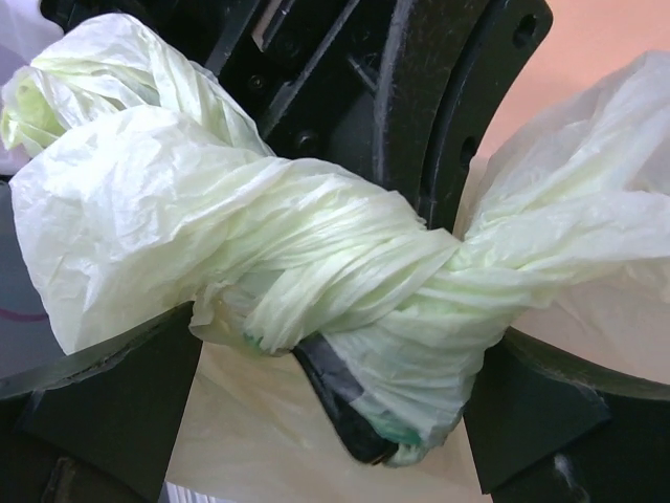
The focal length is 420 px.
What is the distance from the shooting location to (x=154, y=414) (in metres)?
0.109

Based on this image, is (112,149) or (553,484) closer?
(553,484)

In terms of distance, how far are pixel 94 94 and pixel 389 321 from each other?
0.107m

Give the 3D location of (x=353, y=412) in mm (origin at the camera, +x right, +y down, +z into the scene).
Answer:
(4, 38, 98)

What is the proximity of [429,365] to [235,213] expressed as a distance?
60 millimetres

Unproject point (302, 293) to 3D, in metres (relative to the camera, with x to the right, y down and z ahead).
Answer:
(-0.008, 0.009, 0.099)

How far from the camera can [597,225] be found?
87mm

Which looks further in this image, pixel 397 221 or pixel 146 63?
pixel 146 63

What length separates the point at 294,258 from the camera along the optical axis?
0.103 meters

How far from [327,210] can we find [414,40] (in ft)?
0.136

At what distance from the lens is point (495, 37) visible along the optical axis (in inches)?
3.91

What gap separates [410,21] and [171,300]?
9.4cm

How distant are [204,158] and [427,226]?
0.060m

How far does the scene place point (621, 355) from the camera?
0.734 ft

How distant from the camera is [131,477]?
97mm

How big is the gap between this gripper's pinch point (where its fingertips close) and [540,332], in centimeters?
14.9

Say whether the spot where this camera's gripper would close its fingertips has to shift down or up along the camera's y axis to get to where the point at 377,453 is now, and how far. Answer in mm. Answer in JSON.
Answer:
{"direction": "down", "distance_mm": 28}

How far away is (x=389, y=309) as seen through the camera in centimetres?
9.3

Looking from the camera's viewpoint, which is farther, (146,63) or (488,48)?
(146,63)

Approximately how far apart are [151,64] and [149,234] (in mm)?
54

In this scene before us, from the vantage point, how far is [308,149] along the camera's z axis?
0.364 ft

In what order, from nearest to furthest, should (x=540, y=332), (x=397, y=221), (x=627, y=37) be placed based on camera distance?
1. (x=397, y=221)
2. (x=540, y=332)
3. (x=627, y=37)

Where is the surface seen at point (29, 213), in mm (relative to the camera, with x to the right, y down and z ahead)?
(-84, -11, 112)

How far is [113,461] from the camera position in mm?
90

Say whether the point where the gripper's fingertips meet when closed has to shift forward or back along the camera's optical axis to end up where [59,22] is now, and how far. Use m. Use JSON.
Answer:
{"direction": "forward", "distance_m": 0.024}

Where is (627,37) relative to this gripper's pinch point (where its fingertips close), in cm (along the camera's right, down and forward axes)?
(20.3, -16.7, 12.9)

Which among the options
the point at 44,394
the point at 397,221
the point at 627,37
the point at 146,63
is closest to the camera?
the point at 44,394
